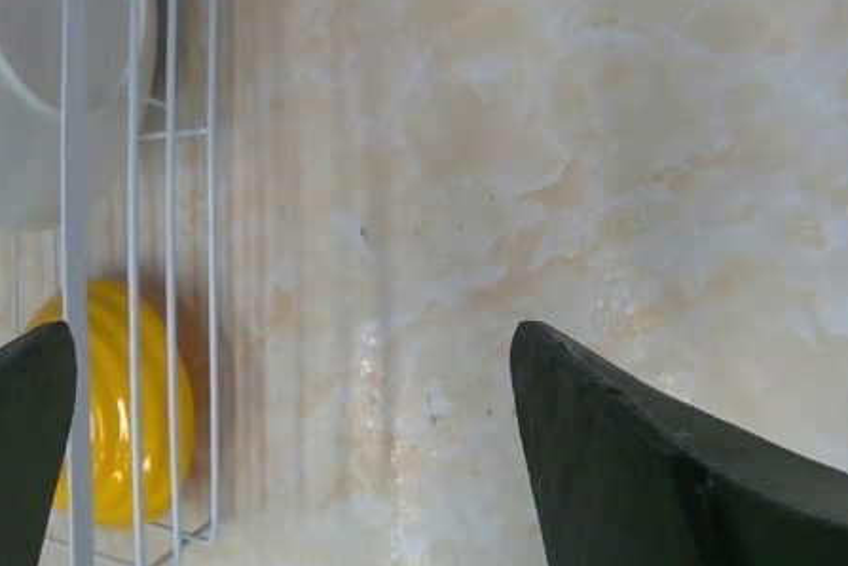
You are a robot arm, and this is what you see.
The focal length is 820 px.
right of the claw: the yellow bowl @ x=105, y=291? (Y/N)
N

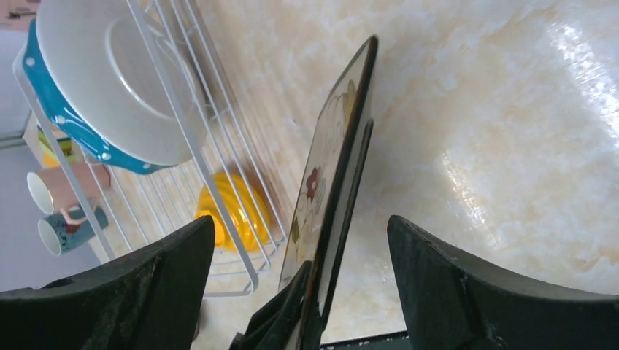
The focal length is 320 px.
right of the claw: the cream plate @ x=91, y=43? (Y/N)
N

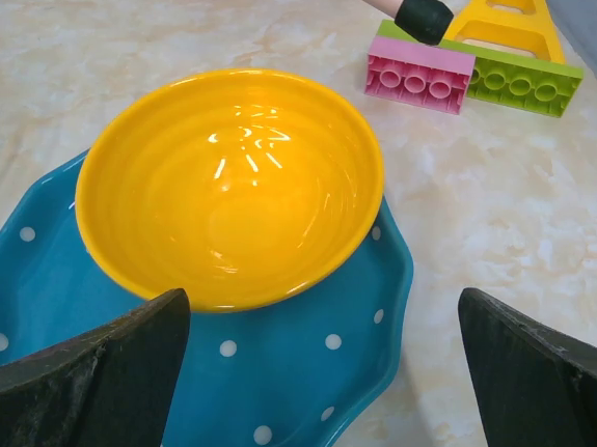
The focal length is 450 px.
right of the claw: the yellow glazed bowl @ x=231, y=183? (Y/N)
N

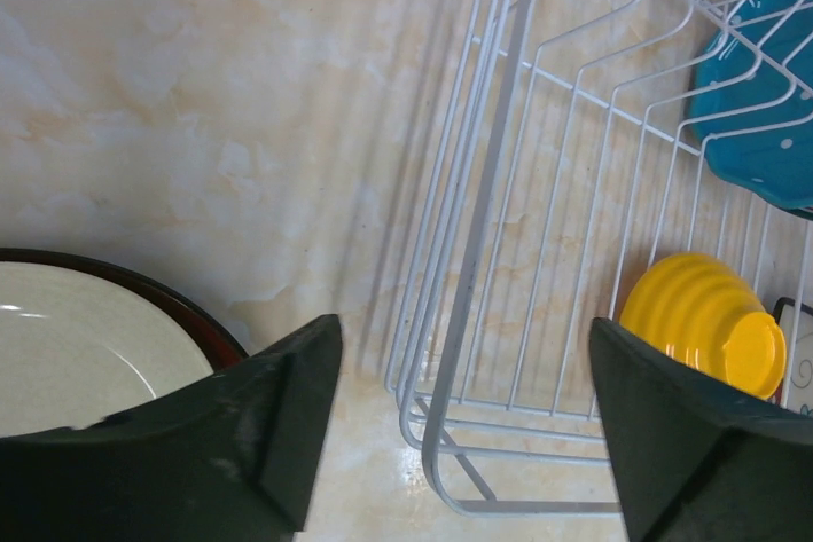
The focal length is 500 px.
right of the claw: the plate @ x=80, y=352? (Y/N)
N

